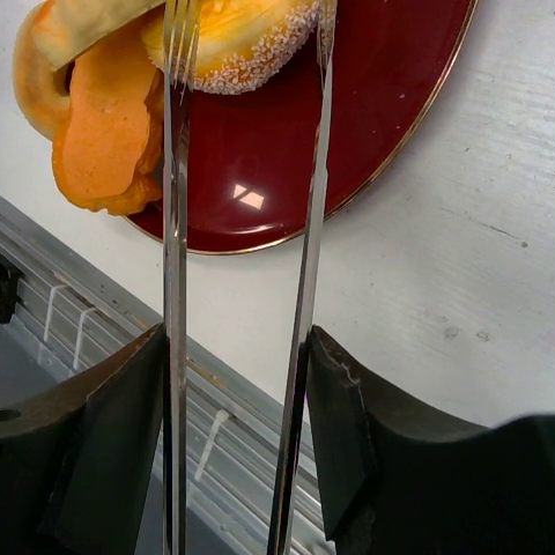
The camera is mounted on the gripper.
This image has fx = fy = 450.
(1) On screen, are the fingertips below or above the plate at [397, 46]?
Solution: Below.
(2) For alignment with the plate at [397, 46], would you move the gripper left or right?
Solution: Right.
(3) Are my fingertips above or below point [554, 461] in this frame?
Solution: Above.
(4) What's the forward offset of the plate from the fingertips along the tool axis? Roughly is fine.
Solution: 154 millimeters.
